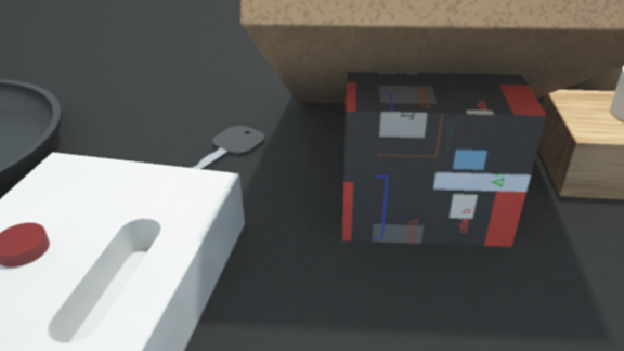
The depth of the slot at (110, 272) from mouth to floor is 0.7 inches.
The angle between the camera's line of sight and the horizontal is 35°.
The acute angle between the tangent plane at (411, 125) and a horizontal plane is 90°.
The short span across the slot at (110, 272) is 0.7 inches.
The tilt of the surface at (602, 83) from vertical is 0°.
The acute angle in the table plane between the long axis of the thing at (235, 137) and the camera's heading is 35°.
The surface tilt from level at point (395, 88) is 0°.
